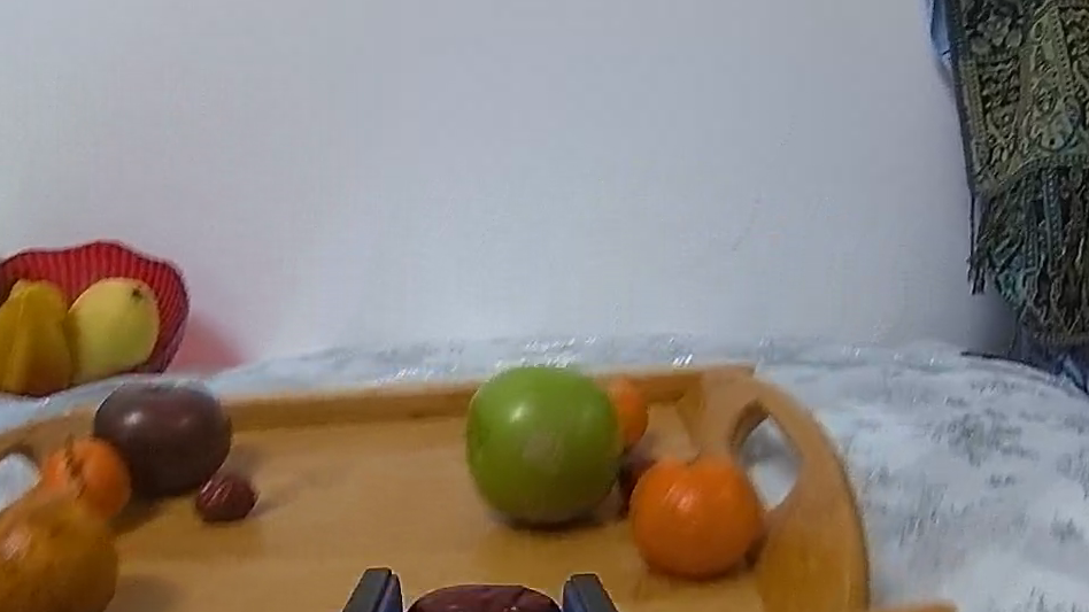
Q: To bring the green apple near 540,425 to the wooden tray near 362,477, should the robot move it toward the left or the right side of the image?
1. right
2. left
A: 2
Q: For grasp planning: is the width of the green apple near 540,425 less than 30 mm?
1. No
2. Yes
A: 1
